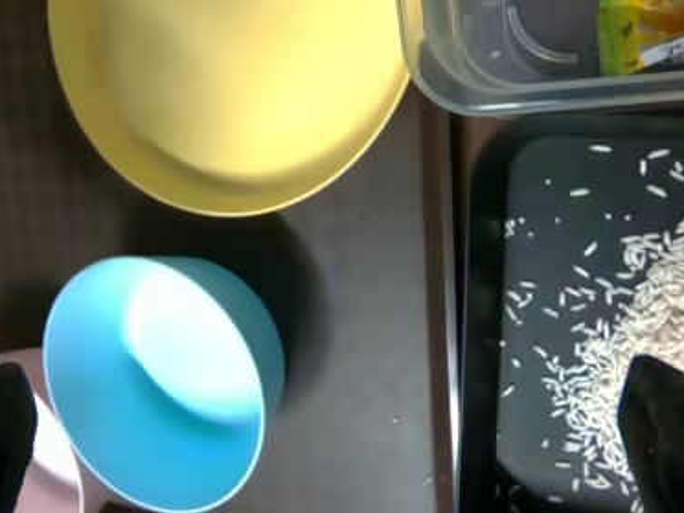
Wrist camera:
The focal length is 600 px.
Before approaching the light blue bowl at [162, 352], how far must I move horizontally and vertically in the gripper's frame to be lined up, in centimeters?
It's 8.2 cm left and 13.5 cm down in the gripper's frame.
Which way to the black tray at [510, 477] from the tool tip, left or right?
Going by the photo, right.
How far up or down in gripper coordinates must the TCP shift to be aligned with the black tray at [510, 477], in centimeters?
The TCP, moving up or down in the tool frame to center on the black tray at [510, 477], needs to go 14.5 cm down.
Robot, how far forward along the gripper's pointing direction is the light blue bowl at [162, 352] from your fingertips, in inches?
Roughly 7.1 in.
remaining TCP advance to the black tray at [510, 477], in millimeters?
111 mm along the approach axis.
